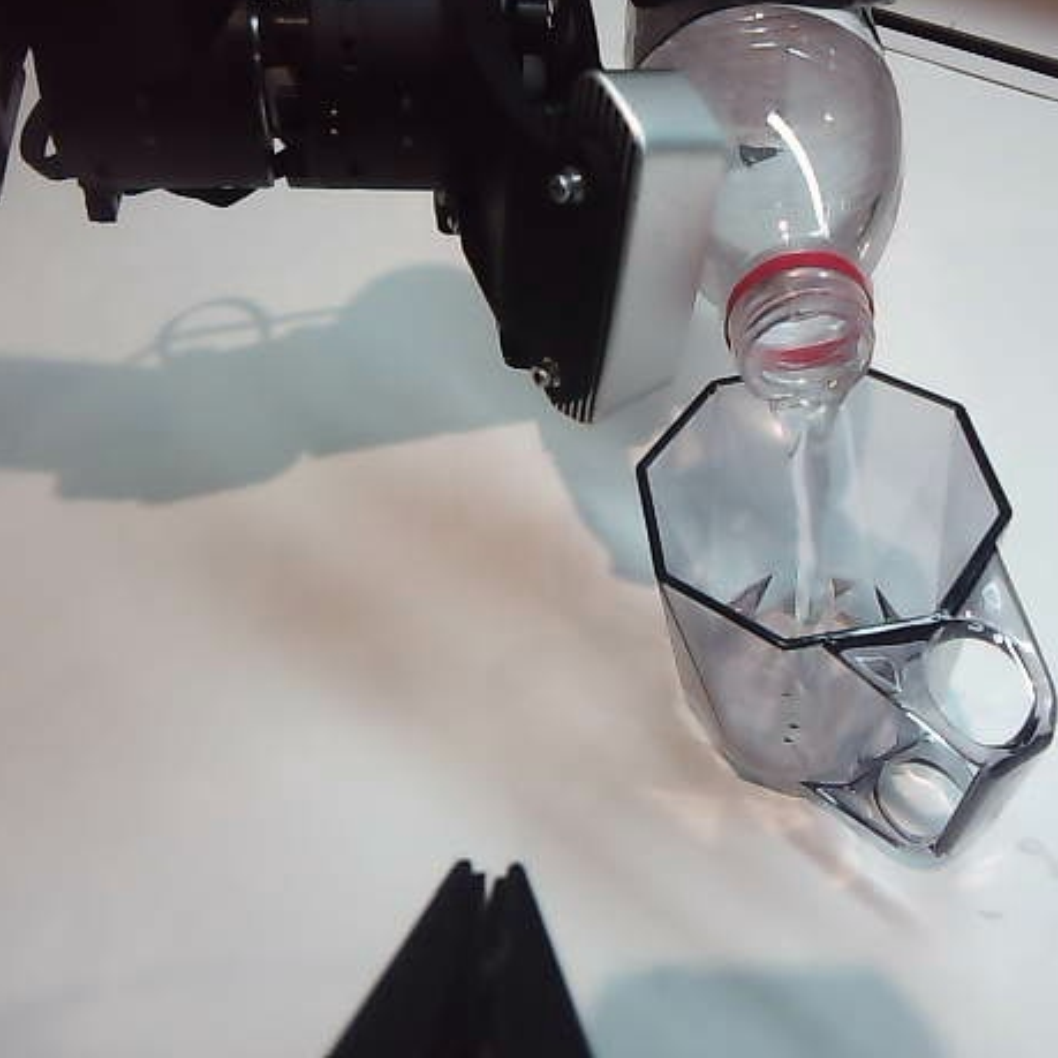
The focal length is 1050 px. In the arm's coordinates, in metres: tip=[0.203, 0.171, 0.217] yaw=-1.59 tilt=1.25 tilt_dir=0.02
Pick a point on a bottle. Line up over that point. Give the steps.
Bottle: pixel (796, 84)
Spot straight below the gripper: below the picture
Error right in the picture ~ 0.045 m
Error up in the picture ~ 0.173 m
Picture right, in the arm's axes = (cos(yaw), sin(yaw)) = (cos(-1.59), sin(-1.59)) = (-0.019, -1.000)
Picture up, in the arm's axes = (-sin(yaw), cos(yaw)) = (1.000, -0.019)
Move = error right * picture right + error up * picture up = 0.045 * (-0.019, -1.000) + 0.173 * (1.000, -0.019) = (0.172, -0.048) m
New position = tip + move = (0.203, 0.171) + (0.172, -0.048) = (0.375, 0.123) m
Distance to move = sqrt(0.172**2 + (-0.048)**2) = 0.179 m
Lined up before moving (within 0.02 m)? 0.179 >= 0.02, so no
